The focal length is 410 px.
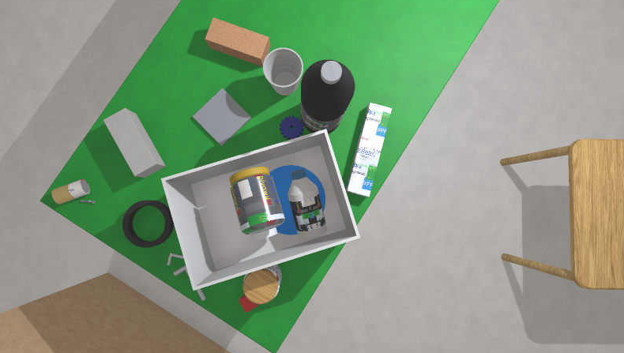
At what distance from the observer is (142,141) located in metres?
0.83

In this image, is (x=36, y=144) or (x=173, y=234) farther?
(x=36, y=144)

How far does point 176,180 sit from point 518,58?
152.8 cm

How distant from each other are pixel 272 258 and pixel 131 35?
4.322 ft

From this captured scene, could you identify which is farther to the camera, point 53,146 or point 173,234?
point 53,146

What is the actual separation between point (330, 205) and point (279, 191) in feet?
0.38

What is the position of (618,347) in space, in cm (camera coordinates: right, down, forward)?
(122.0, 68.2, 163.0)

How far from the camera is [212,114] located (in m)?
0.88

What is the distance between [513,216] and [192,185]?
4.341 feet

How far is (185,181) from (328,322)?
1.03 m

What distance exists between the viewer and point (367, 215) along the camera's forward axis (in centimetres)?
163.4

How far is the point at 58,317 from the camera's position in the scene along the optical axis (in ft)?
3.78

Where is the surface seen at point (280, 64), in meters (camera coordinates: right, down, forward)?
(-0.067, -0.234, 0.855)

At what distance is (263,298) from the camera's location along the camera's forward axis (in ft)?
2.51

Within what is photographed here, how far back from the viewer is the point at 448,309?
162.1 centimetres

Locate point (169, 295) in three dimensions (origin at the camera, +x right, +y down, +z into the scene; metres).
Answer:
(-0.552, 0.462, 1.597)

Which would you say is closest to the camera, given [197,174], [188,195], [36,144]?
[197,174]

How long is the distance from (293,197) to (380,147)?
21.7 centimetres

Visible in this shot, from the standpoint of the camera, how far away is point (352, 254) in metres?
1.62

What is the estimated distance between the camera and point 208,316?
159.6cm

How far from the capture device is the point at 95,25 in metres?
1.65

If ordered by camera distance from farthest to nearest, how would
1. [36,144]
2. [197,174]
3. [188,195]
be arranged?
[36,144]
[188,195]
[197,174]
